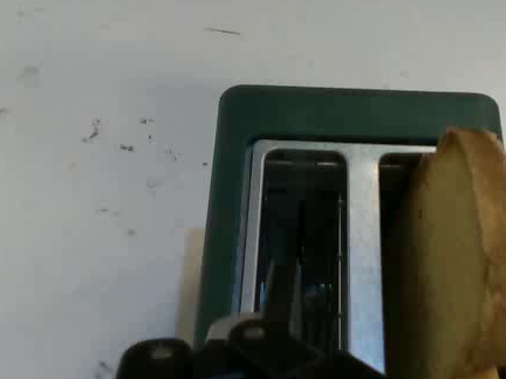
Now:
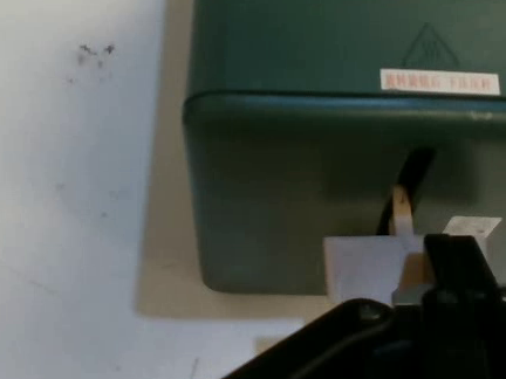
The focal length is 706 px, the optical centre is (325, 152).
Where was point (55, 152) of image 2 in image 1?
out of view
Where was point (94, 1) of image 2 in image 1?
[114, 314]
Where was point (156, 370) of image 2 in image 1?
out of view
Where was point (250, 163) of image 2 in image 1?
out of view
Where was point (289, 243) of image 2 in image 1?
out of view
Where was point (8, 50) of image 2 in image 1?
[35, 370]
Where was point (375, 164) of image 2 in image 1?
out of view
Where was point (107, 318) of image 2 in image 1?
out of view
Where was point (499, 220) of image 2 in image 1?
out of view
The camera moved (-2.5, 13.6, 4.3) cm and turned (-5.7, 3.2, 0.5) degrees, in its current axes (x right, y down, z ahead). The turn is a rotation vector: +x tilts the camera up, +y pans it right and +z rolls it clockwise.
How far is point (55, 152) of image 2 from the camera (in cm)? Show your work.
In image 1: out of view, so can't triangulate
Depth by eye ≈ 33.6 cm
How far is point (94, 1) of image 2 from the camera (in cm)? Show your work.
In image 1: (114, 314)
Lens distortion: small
With the camera's turn undone = (114, 314) rotated by (5.7, -3.2, -0.5) degrees = (76, 246)
Parallax in y = 246 − 1 = 245 px
Pixels from centre = 246 − 152 = 94 px
Depth = (focal length × move down − pixels from centre × move ahead) ÷ parallax = (706 × 13.6 − 94 × 4.3) ÷ 245 = (9601.6 − 404.2) ÷ 245 = 9197.4 ÷ 245 = 37.5 cm
